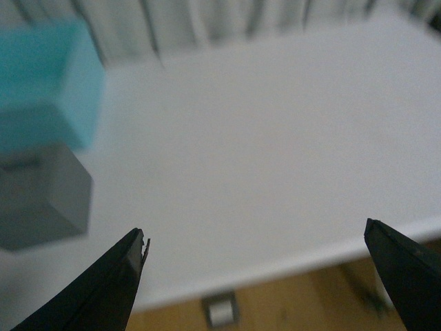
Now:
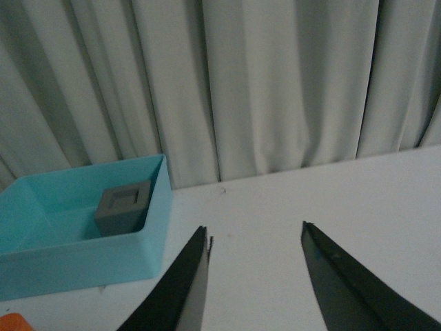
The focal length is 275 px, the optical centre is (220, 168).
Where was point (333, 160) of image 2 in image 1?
[278, 31]
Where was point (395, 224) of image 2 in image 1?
[325, 94]
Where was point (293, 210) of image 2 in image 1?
[230, 83]
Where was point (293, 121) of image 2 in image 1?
out of view
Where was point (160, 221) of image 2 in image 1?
[85, 92]
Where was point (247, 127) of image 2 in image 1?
out of view
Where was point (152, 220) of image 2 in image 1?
[70, 88]
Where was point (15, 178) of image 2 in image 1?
out of view
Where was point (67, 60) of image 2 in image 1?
out of view
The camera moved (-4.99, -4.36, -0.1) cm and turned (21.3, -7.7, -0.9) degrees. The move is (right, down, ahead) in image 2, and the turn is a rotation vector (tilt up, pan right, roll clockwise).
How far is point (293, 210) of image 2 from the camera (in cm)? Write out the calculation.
In image 1: (230, 83)
Lens distortion: small
With the camera's turn undone = (230, 83) rotated by (-21.3, 7.7, 0.9) degrees = (267, 188)
Disparity in x = 267 - 293 = -26 px
Pixels from centre = 267 - 220 = 47 px
Depth = (focal length · move right - pixels from centre · move ahead) / disparity = (275 · (-4.99) - 47 · (-0.1)) / (-26) = (-1372.25 - (-4.7)) / (-26) = -1367.55 / (-26) = 52.6 cm
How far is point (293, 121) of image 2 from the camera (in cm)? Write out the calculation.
In image 1: out of view, so can't triangulate
Estimated depth ≈ 57.5 cm
